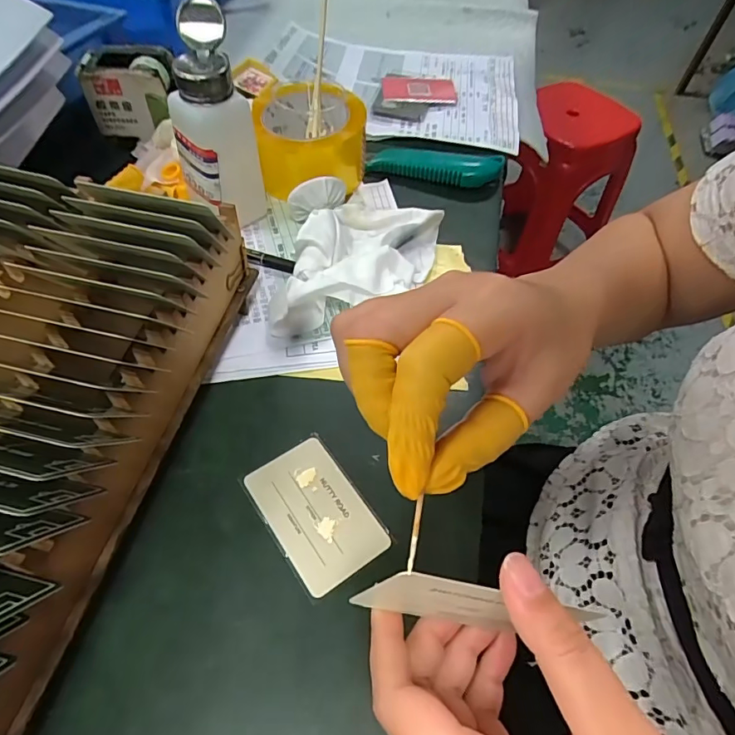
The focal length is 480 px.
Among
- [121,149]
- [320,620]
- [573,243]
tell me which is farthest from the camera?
[573,243]

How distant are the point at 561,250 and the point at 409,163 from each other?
3.445ft

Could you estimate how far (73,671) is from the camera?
0.729 ft

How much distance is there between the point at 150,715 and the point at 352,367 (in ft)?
0.645

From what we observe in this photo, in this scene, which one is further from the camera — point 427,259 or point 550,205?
point 550,205

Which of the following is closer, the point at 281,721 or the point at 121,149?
the point at 281,721

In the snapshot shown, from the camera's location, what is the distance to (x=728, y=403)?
0.773 ft

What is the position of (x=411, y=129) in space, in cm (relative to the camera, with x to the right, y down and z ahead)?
(4.6, -25.7, 52.6)

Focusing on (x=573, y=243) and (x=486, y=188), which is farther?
(x=573, y=243)

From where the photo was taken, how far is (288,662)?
23.7 cm

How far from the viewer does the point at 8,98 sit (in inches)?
14.83

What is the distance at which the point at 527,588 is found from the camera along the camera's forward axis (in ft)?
0.522

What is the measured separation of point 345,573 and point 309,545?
0.026 m

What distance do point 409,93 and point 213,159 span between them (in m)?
0.291

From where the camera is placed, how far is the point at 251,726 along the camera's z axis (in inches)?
8.62

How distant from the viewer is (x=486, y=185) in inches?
18.74

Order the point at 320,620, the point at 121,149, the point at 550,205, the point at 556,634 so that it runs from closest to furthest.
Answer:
the point at 556,634, the point at 320,620, the point at 121,149, the point at 550,205

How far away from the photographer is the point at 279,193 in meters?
0.466

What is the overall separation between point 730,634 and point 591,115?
1.195 m

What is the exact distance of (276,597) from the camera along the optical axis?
0.827 ft

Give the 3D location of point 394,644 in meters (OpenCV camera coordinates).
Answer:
(0.010, 0.108, 0.183)

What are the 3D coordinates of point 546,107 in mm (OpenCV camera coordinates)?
(391, -570, 1084)

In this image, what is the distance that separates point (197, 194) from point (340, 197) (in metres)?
0.121
